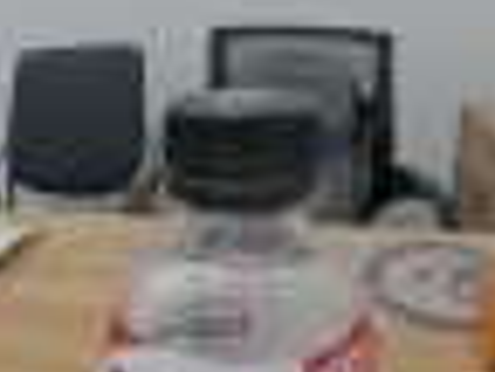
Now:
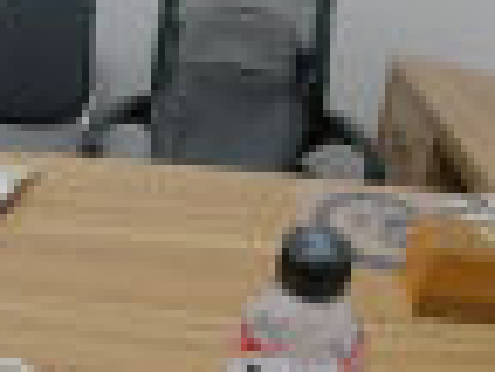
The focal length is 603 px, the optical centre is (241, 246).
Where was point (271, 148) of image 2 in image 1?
[335, 205]
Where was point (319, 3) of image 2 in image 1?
[379, 45]
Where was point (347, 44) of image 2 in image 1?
[413, 92]
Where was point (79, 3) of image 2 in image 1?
[127, 64]
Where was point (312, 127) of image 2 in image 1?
[380, 180]
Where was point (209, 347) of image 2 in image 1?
out of view
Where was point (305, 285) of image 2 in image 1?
moved
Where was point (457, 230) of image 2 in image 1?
out of view
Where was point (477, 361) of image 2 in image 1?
out of view
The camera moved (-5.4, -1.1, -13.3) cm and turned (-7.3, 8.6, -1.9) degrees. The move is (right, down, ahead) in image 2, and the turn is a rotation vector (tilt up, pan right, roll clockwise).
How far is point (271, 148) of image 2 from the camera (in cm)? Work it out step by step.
Match in image 1: (335, 205)
Lens distortion: small
Corrected for the turn = (335, 205) rotated by (7.3, -8.6, 1.9) degrees = (247, 129)
Parallax in x = 247 - 271 = -24 px
Pixels from centre = 247 - 241 = 6 px
Depth = (focal length × move right - pixels from centre × move ahead) / parallax = (603 × (-5.4) - 6 × (-13.3)) / (-24) = (-3256.2 - (-79.8)) / (-24) = -3176.4 / (-24) = 132.3 cm
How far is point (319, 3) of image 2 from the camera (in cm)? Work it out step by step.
Match in image 1: (379, 45)
Lens distortion: too large to triangulate
Depth ≈ 137.7 cm
